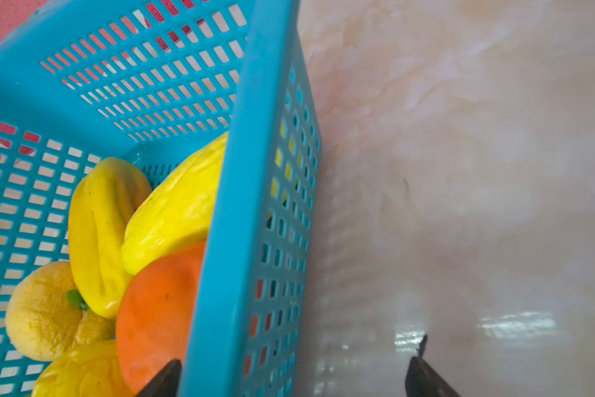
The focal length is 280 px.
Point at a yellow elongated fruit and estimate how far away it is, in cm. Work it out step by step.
Location: (111, 192)
Endpoints: (87, 304), (119, 159)
Apparent size = sqrt((119 - 87)**2 + (304 - 159)**2) = 148 px
Real size ~ 9.3 cm
Depth = focal length * real size / apparent size = 280 * 9.3 / 148 = 17.6 cm
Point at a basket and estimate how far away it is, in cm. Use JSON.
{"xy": [144, 65], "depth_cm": 17.0}
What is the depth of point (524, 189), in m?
0.123
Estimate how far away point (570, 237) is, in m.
0.113
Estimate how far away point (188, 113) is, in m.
0.209
